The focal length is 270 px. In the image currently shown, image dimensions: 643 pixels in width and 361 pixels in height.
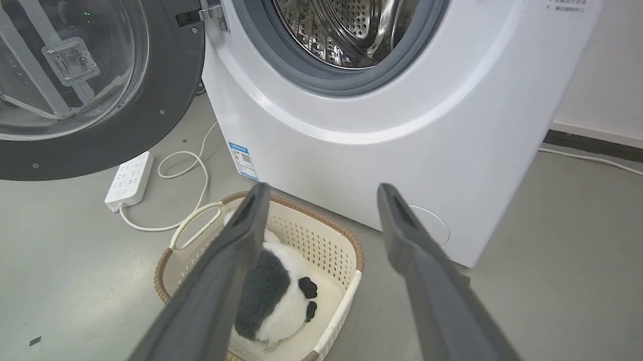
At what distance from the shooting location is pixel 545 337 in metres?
0.435

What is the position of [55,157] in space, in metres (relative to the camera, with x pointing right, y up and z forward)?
(-0.415, 0.036, 0.398)

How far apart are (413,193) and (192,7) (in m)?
0.474

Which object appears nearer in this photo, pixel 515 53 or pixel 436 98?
pixel 515 53

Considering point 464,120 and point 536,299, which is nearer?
point 464,120

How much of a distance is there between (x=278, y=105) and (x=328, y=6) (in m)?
0.354

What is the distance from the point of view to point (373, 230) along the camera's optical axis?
61.0cm

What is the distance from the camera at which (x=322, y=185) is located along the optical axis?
0.584 metres

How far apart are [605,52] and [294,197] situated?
0.814 m

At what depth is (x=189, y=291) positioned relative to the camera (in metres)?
0.067

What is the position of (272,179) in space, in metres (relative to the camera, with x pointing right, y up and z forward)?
(-0.121, 0.003, 0.679)

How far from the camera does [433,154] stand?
0.388 metres

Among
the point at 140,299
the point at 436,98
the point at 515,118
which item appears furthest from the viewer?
the point at 140,299

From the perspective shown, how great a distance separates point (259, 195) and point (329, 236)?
0.381m

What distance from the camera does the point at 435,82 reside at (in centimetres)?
34.1

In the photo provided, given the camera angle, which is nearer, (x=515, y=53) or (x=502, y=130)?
(x=515, y=53)

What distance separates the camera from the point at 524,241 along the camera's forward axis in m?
0.565

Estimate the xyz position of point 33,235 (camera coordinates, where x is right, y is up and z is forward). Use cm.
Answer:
(-80.6, -15.6, 70.5)

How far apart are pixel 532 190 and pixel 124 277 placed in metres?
0.985

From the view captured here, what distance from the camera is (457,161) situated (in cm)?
37.6

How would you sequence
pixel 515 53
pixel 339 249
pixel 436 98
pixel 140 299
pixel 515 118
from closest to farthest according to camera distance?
1. pixel 515 53
2. pixel 515 118
3. pixel 436 98
4. pixel 339 249
5. pixel 140 299

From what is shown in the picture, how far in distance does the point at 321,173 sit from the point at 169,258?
1.019ft

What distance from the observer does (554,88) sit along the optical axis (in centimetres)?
26.4
